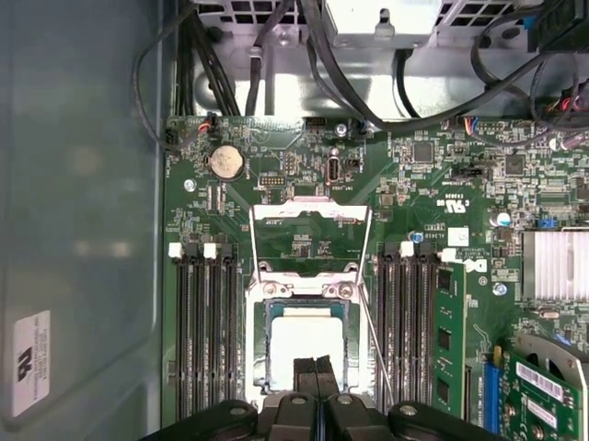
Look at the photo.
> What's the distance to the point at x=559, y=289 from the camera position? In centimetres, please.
about 21.6 centimetres
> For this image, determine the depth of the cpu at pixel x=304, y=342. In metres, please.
about 0.218 metres
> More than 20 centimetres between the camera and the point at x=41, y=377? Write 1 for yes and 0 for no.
0
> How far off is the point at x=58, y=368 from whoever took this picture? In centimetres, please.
about 13.1 centimetres
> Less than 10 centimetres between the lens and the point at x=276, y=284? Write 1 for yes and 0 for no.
0
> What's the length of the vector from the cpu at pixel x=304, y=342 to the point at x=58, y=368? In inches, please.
about 5.0 inches
